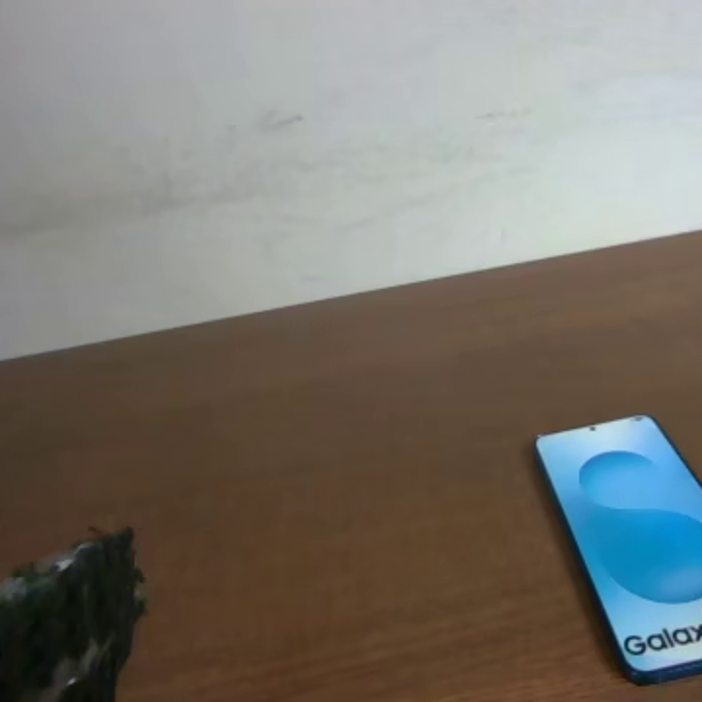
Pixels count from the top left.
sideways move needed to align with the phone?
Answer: right: 10.5 cm
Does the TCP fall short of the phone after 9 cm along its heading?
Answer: yes
